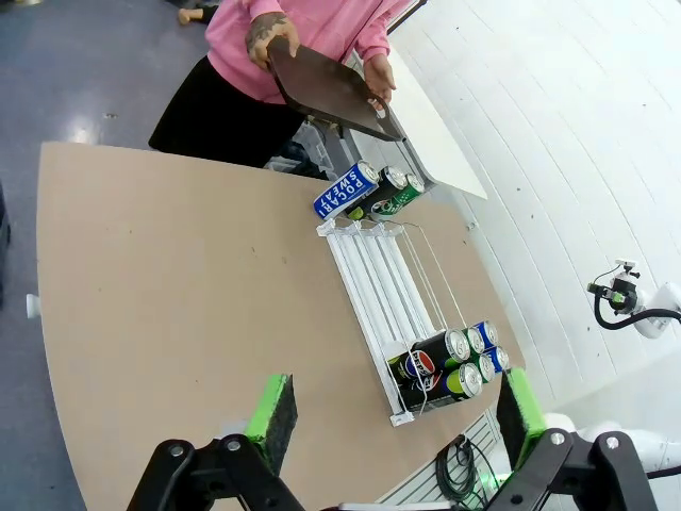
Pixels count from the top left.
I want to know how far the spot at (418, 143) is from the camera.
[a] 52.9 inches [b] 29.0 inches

a

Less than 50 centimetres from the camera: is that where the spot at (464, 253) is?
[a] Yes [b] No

b

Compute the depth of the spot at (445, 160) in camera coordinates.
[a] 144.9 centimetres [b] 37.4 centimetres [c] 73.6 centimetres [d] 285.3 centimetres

a

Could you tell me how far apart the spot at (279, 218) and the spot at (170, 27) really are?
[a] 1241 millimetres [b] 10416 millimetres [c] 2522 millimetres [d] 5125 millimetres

c

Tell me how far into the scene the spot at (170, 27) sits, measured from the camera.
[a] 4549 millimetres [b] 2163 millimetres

b

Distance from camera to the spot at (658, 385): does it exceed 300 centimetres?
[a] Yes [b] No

b

